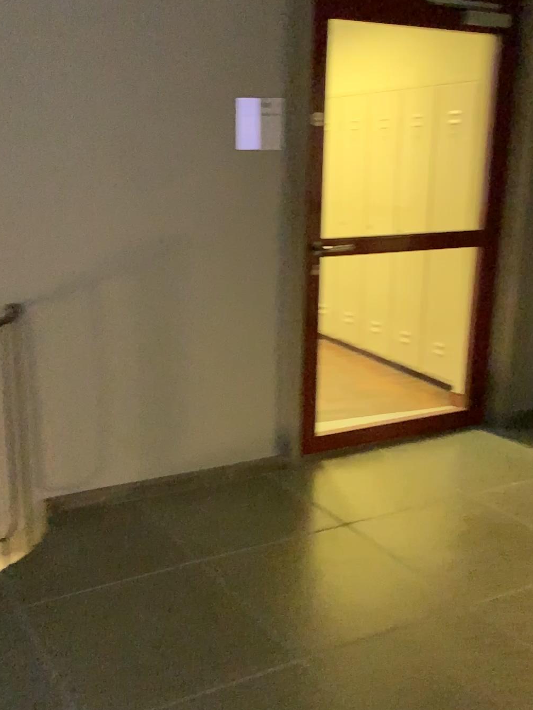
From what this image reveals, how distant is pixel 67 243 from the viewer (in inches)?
133

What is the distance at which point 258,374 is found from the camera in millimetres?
3974

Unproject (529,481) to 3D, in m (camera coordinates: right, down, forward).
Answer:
(1.23, 0.60, 3.95)

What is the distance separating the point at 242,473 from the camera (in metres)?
4.01

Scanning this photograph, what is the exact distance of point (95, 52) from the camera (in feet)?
10.7

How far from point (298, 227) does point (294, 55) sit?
729 millimetres

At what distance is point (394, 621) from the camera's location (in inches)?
109

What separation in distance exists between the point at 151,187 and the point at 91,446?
1127 millimetres

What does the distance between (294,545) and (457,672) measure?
964mm

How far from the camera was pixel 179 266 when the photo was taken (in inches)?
143

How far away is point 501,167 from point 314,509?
2.09 metres

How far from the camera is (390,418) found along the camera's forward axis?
465cm

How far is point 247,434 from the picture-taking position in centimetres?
402

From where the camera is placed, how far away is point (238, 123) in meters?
3.63

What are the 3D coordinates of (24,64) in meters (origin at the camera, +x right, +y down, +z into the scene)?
(-0.90, -1.07, 3.15)

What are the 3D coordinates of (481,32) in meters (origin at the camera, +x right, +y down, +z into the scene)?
(1.06, -1.60, 4.24)

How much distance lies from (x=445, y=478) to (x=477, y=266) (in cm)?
127

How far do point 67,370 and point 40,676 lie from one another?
1388 millimetres
